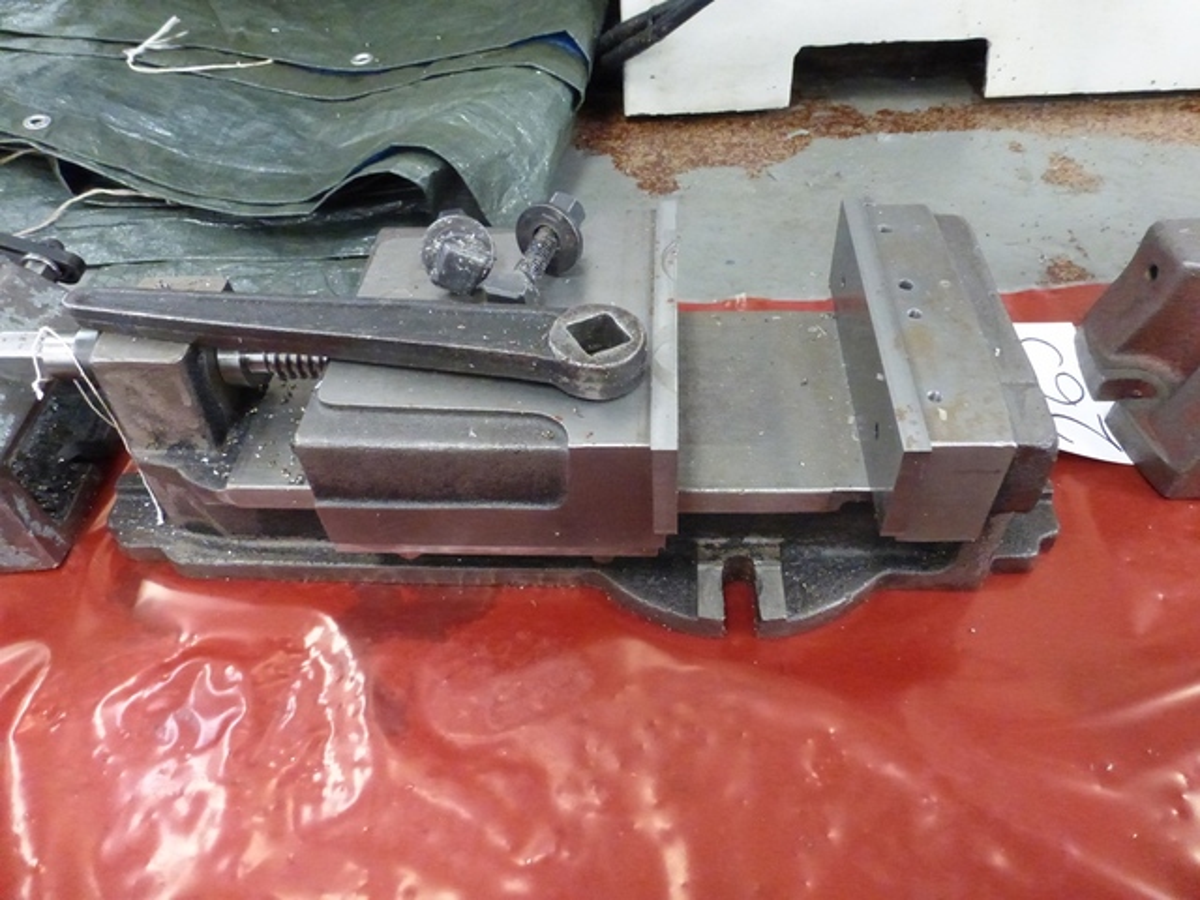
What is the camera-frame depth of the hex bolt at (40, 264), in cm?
48.9
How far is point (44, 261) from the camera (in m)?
0.476
